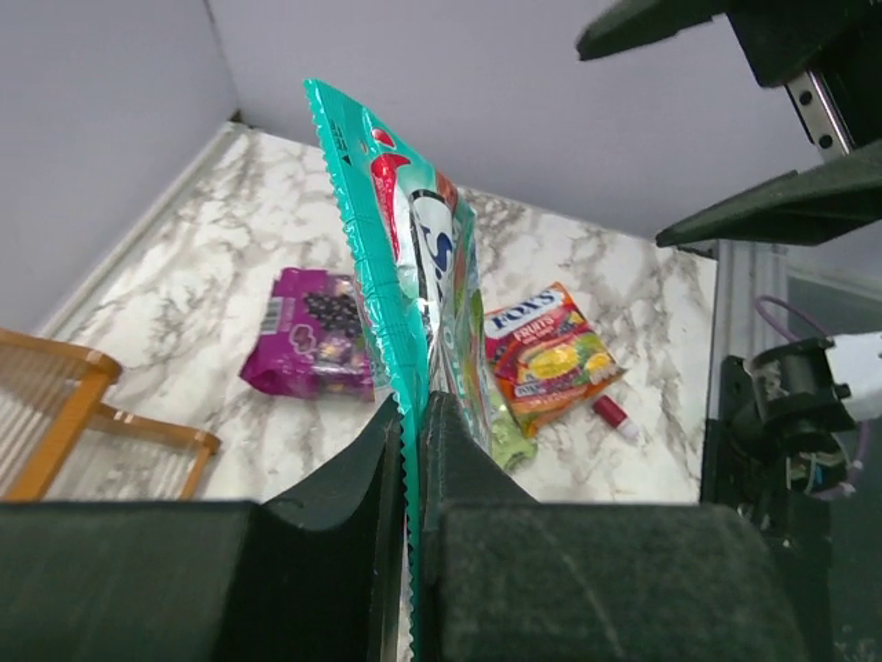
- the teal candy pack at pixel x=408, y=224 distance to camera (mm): 139
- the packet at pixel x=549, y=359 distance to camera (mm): 573
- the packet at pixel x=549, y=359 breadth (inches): 5
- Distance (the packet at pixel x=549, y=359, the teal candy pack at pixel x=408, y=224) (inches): 18
